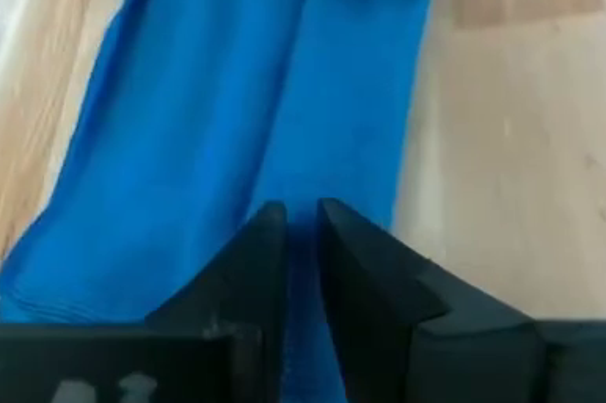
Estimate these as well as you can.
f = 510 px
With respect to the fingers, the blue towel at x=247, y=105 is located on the left.
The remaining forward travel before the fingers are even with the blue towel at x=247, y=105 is 4 centimetres.
